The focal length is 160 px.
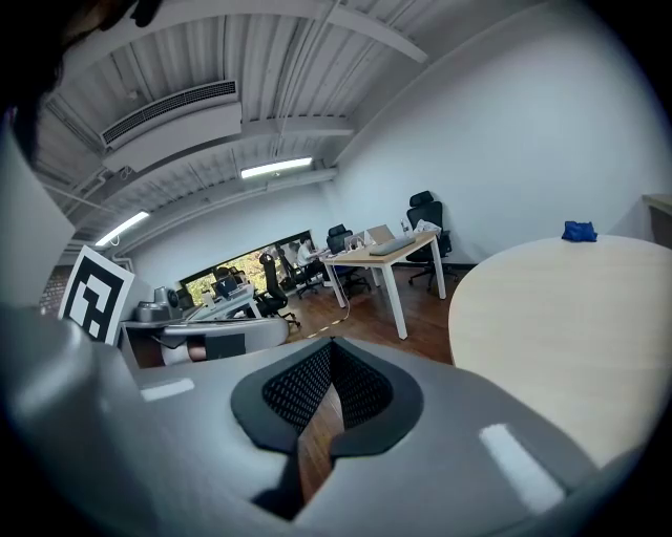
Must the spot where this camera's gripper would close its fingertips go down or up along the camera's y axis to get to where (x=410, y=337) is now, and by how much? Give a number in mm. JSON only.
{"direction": "down", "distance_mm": 534}

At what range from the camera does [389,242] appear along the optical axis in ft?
3.765

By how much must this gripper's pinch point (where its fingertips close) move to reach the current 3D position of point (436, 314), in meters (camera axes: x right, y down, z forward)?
(0.886, 0.398, 1.125)

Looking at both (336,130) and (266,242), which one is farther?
(266,242)

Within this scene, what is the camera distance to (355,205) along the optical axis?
9.871 feet

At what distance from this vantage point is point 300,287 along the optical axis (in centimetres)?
338.4

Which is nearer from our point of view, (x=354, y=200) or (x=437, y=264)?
(x=437, y=264)

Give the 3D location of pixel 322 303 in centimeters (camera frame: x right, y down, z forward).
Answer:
(-22.8, 61.9, 237.5)

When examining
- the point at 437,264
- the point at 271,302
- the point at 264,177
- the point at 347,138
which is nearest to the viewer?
the point at 437,264

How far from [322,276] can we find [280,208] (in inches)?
69.36

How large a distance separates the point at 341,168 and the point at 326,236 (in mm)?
1574

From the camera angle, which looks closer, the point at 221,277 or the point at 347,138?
the point at 221,277

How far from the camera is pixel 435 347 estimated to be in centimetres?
92.3

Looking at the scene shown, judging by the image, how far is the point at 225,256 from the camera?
2.871m

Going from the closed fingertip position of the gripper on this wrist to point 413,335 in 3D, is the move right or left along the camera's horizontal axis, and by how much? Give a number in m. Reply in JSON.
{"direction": "right", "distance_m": 0.615}

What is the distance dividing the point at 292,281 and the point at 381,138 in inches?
111.53

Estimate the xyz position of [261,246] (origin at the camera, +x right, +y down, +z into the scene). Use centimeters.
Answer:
(-162.8, -36.0, 318.0)

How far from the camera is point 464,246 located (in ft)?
5.175

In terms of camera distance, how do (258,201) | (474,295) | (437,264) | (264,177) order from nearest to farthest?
1. (474,295)
2. (437,264)
3. (264,177)
4. (258,201)

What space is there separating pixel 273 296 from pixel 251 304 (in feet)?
1.730

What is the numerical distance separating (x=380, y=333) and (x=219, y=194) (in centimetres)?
318.6

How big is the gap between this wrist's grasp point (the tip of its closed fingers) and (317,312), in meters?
2.173

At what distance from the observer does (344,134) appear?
210.2 centimetres

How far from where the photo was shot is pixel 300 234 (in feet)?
11.611

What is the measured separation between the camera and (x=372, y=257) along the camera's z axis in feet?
3.738

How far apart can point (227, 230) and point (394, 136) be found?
339.1cm

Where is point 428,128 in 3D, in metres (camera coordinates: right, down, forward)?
(1.017, -1.509, 1.275)
